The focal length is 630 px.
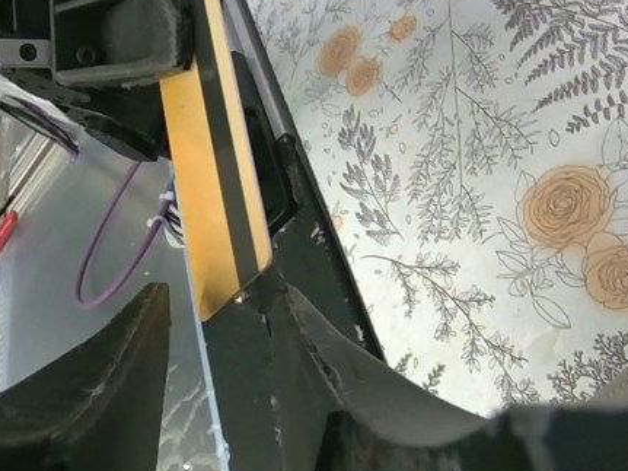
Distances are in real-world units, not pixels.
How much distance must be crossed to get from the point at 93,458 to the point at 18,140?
1.046 metres

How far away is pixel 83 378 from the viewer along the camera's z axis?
83 millimetres

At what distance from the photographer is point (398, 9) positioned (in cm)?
42.2

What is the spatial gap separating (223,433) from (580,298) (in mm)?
227

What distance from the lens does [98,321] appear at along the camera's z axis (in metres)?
0.568

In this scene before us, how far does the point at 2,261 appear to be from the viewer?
830 mm

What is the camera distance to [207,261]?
16.1 cm

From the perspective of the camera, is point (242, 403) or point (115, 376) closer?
point (115, 376)

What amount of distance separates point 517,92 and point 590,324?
0.126 meters

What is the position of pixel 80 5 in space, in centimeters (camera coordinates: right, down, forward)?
(-7.2, -7.2, 18.6)

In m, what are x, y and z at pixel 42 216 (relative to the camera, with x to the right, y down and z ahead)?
(-0.350, -0.024, 0.772)

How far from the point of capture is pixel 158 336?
0.117 meters

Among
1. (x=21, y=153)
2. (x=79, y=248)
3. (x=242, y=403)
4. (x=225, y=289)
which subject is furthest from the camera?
(x=21, y=153)

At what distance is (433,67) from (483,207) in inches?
4.03

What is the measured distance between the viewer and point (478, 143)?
344mm

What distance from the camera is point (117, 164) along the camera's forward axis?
2.162 ft

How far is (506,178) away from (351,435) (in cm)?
28.2

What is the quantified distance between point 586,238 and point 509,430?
27.5 cm

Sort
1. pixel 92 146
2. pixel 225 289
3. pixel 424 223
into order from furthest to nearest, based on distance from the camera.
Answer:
pixel 92 146 > pixel 424 223 > pixel 225 289

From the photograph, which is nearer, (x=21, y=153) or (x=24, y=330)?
(x=24, y=330)

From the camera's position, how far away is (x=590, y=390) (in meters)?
0.268

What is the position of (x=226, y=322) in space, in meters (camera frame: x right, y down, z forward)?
(-0.061, 0.060, 0.433)

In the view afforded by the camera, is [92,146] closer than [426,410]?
No
